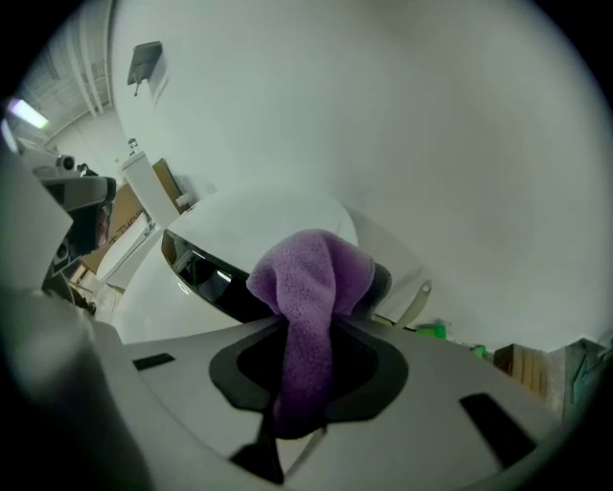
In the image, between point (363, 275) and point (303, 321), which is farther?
point (363, 275)

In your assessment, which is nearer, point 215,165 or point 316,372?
point 316,372

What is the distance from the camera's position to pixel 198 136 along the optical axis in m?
0.33

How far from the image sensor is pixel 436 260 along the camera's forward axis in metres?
0.23

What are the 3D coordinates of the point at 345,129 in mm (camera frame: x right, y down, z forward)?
(53, -163, 174)

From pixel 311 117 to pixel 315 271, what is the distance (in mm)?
230

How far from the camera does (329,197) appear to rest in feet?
0.88

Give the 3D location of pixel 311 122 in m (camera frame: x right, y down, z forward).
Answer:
(0.005, -0.189, 0.188)

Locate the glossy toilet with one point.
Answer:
[273, 210]

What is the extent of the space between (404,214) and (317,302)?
215 mm

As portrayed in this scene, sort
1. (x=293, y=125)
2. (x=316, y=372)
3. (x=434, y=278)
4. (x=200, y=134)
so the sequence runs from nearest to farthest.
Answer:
(x=316, y=372), (x=293, y=125), (x=434, y=278), (x=200, y=134)

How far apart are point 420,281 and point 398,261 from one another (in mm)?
79

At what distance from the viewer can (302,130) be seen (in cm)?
20.5

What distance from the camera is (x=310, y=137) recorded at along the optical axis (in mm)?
207

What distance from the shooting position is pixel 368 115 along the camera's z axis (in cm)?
14.6

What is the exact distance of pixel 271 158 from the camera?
272 millimetres

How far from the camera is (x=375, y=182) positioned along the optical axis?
205 millimetres

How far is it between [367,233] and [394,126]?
0.19m
